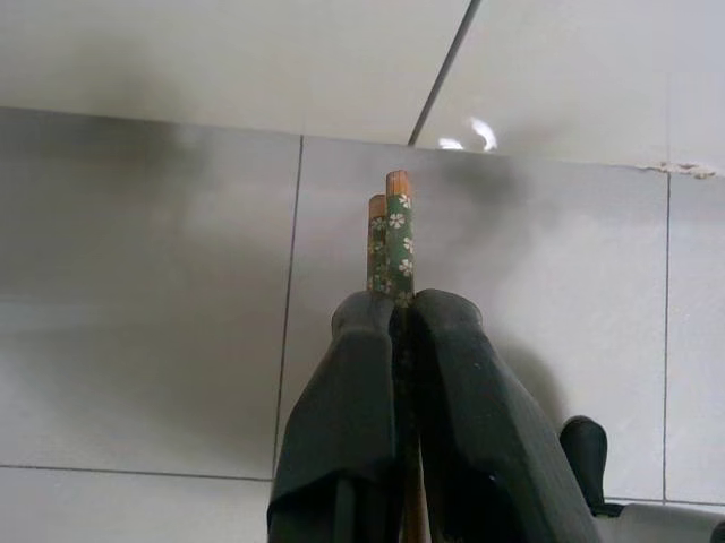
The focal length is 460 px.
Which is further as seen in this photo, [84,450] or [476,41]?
[84,450]

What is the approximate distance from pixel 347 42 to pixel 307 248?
1.116 ft

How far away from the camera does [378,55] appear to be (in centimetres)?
41.8

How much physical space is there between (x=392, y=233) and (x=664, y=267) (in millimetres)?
763

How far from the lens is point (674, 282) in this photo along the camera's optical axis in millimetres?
722

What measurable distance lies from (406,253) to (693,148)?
63.5cm

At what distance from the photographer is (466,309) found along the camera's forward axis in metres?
0.086

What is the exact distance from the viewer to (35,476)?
0.645 m

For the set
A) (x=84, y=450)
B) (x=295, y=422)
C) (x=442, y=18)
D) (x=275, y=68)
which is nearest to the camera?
(x=295, y=422)

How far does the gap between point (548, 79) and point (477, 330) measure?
1.425ft

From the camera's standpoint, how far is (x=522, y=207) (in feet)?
2.333

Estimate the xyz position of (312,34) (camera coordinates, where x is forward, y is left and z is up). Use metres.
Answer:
(0.392, 0.047, 0.206)

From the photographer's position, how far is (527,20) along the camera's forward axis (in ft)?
1.137

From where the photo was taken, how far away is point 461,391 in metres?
0.065

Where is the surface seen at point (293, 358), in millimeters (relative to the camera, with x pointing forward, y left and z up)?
(677, 107, -126)

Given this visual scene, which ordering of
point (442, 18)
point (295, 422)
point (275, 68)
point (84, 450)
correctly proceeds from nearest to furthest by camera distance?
point (295, 422), point (442, 18), point (275, 68), point (84, 450)

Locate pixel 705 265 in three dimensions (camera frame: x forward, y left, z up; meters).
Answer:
(0.726, -0.543, 0.012)

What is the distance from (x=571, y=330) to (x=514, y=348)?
9.5 cm

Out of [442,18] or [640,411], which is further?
[640,411]

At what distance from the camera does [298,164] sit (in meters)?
0.692

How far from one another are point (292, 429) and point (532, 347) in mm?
693

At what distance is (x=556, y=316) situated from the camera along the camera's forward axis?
706mm

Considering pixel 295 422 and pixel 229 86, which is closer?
pixel 295 422
